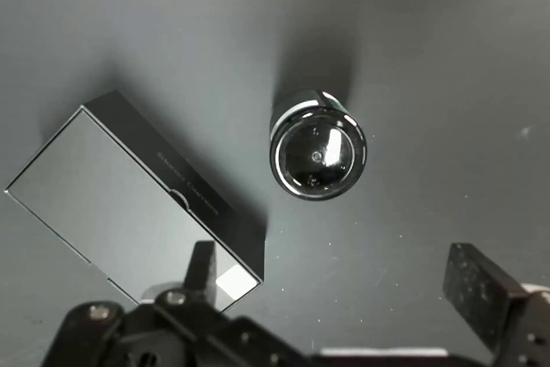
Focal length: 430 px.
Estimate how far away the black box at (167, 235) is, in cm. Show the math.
Real size ≈ 19.6 cm
Opposite edges: (55, 134), (238, 300)
Size in pixels = √((238 − 55)² + (300 − 134)²) = 247 px
Distance from the camera = focal length × real size / size in pixels = 430 × 19.6 / 247 = 34.1 cm
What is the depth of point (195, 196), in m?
0.367
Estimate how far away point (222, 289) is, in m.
0.365
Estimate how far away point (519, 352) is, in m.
0.088
